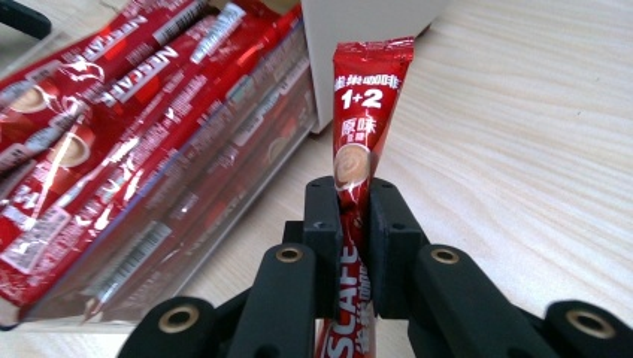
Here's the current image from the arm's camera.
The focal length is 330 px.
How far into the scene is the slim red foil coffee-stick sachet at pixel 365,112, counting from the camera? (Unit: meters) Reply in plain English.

The slim red foil coffee-stick sachet at pixel 365,112 lies at roughly 0.09 meters from the camera.

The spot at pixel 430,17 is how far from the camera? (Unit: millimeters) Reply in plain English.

From the viewpoint of this photo, the spot at pixel 430,17 is 224 millimeters away.

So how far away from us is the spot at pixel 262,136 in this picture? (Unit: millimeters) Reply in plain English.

Looking through the camera, the spot at pixel 262,136 is about 146 millimeters away.

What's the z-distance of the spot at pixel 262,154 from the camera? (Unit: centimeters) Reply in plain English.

In camera coordinates, the spot at pixel 262,154 has a depth of 15 centimeters.

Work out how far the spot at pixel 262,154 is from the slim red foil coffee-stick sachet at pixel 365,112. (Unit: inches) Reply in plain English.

The direct distance between the spot at pixel 262,154 and the slim red foil coffee-stick sachet at pixel 365,112 works out to 3 inches.

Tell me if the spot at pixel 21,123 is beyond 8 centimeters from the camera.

yes

